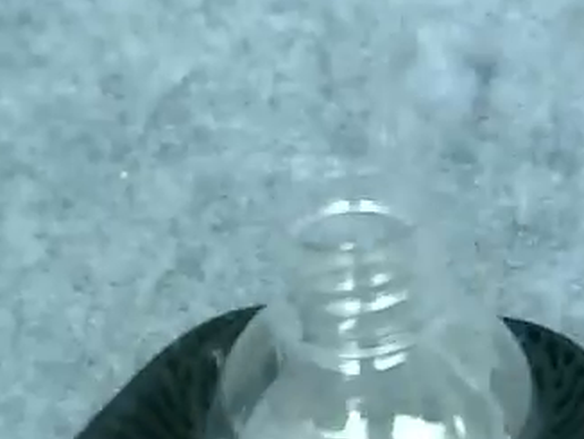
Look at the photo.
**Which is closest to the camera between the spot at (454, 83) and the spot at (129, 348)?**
spot at (454, 83)

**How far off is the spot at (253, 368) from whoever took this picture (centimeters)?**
11.5

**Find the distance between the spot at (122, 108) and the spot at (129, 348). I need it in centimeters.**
4.5

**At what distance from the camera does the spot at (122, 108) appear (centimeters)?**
12.7

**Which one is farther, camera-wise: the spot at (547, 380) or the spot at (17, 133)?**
spot at (17, 133)

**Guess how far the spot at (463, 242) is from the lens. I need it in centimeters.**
12.7

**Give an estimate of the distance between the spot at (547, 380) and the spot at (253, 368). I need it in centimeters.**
4.0

